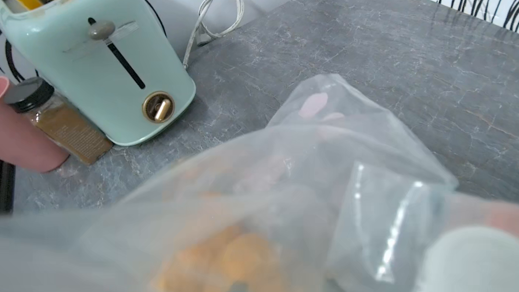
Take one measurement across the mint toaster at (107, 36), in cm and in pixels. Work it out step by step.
Physical size ≈ 12.8 cm
Edges: (53, 86), (146, 2)
Apparent size = √((146 - 53)² + (86 - 2)²) = 125 px
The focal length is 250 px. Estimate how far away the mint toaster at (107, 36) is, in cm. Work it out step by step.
Distance = focal length × physical size / apparent size = 250 × 12.8 / 125 = 25.6 cm
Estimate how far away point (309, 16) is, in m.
0.47
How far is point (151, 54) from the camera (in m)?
0.28
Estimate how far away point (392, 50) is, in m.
0.38
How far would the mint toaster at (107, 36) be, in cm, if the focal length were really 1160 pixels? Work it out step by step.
Distance = focal length × physical size / apparent size = 1160 × 12.8 / 125 = 118.8 cm
